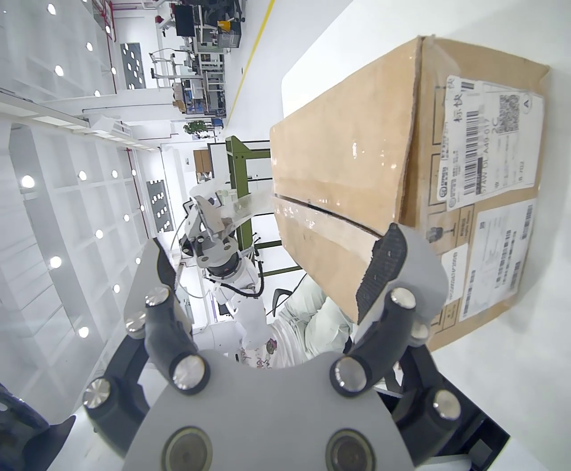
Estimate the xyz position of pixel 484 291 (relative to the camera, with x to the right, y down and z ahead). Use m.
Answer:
(0.192, 0.059, 0.179)

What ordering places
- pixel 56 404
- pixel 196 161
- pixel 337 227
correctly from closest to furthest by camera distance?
pixel 337 227
pixel 196 161
pixel 56 404

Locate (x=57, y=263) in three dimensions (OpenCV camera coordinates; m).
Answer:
(-4.612, 0.762, 4.246)

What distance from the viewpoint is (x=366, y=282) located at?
0.295 feet

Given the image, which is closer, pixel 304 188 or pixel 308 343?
pixel 304 188

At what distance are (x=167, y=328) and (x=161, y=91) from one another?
23.864ft

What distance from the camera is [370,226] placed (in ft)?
0.54

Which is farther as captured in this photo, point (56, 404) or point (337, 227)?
point (56, 404)

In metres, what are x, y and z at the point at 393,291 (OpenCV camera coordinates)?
(0.041, 0.023, 0.073)

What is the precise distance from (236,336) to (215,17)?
4818mm

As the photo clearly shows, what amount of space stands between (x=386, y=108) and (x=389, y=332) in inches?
5.22

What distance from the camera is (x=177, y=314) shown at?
3.06 inches

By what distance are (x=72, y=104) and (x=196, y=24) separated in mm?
3509

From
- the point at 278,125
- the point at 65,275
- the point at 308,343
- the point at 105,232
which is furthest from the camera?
the point at 105,232

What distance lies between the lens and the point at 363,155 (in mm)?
158

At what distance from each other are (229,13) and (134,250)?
6391 mm

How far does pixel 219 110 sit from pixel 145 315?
6850 mm

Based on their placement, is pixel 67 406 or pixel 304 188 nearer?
pixel 304 188

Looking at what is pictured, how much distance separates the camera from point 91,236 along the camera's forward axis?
4.99 metres

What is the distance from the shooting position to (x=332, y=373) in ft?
0.19

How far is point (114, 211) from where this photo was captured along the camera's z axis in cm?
593.1

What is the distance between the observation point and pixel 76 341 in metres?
4.10

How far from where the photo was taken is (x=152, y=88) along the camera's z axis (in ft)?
17.91
